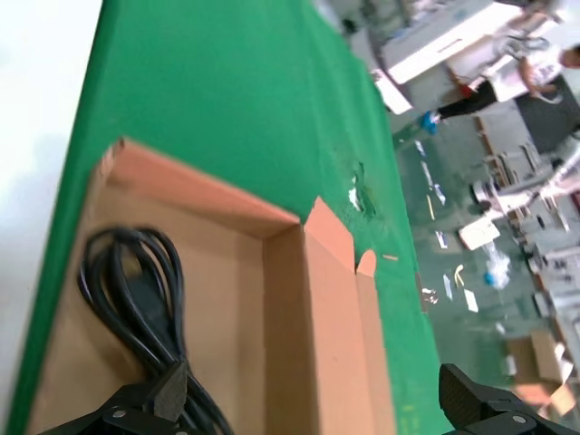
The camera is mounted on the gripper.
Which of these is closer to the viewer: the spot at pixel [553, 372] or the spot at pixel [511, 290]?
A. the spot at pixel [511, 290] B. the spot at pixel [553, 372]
B

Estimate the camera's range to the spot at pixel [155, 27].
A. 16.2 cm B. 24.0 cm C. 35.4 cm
C

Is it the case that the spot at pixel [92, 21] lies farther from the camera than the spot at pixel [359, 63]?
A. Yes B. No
B

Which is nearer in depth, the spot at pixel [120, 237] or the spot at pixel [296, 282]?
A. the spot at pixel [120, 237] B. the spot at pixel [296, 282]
A

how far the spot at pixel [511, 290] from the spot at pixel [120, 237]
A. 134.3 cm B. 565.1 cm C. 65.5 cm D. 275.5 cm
B

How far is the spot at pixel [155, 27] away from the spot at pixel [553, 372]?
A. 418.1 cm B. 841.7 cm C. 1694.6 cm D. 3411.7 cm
A

